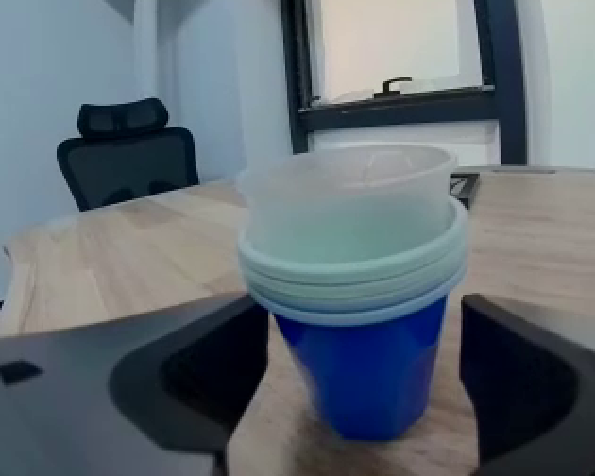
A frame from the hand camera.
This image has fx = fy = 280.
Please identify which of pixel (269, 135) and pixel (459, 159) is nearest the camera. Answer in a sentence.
The nearer one is pixel (459, 159).
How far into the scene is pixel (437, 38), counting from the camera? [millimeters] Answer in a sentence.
Its depth is about 704 mm.
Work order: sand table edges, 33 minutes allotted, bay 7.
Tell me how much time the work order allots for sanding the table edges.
The work order allots 33 minutes for sanding the table edges.
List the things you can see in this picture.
There is a stack of cups between black gripper fingers, a wooden table, a black office chair, and a dark-framed window.
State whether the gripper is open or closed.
Open
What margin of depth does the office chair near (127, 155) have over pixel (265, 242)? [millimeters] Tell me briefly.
927 mm, approximately.
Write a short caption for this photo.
Stacked cups on a wooden table
